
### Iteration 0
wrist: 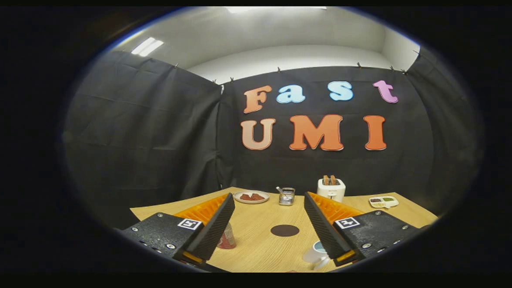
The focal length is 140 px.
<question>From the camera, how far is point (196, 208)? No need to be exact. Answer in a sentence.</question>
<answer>From the viewpoint of this photo, point (196, 208) is 10 centimeters away.</answer>
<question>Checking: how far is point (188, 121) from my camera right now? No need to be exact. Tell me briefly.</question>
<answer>Point (188, 121) appears at a camera distance of 118 centimeters.</answer>

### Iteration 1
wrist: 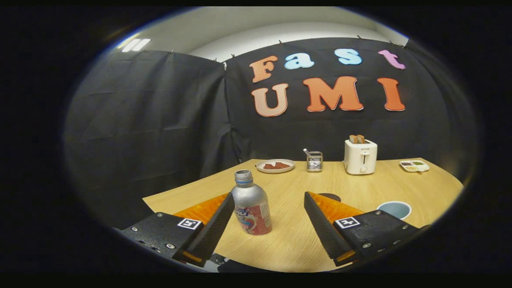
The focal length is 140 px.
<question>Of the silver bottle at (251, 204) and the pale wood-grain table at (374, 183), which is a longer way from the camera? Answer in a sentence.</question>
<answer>Of the silver bottle at (251, 204) and the pale wood-grain table at (374, 183), the camera is farther from the pale wood-grain table.</answer>
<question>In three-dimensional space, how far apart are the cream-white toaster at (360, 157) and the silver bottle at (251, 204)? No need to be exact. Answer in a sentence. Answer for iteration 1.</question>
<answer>The distance from the cream-white toaster at (360, 157) to the silver bottle at (251, 204) is 51 centimeters.</answer>
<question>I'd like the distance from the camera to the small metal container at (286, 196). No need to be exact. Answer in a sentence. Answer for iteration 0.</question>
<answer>The camera sees the small metal container at (286, 196) at a depth of 70 centimeters.</answer>
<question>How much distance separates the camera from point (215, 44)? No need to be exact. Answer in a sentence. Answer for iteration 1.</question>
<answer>Seen from the camera, point (215, 44) lies at a depth of 147 centimeters.</answer>
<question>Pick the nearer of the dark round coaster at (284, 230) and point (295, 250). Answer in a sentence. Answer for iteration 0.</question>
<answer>From the camera's viewpoint, the closer of the dark round coaster at (284, 230) and point (295, 250) is point (295, 250).</answer>
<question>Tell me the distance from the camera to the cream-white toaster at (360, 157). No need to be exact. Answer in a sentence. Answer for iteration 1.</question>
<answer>The camera sees the cream-white toaster at (360, 157) at a depth of 48 centimeters.</answer>
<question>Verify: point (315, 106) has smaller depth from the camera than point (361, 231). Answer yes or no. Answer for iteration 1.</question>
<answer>No.</answer>
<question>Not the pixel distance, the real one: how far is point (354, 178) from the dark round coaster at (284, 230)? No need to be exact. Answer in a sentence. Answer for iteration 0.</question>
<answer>The distance from point (354, 178) to the dark round coaster at (284, 230) is 64 centimeters.</answer>
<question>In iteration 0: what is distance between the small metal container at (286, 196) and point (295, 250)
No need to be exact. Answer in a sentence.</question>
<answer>Taking depth into account, the small metal container at (286, 196) and point (295, 250) are 42 centimeters apart.</answer>
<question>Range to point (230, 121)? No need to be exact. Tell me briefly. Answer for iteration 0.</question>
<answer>Measured from the camera, point (230, 121) is 138 centimeters away.</answer>
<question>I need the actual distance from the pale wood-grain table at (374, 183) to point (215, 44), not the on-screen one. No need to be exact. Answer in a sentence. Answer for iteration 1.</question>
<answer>The distance separating the pale wood-grain table at (374, 183) and point (215, 44) is roughly 233 centimeters.</answer>
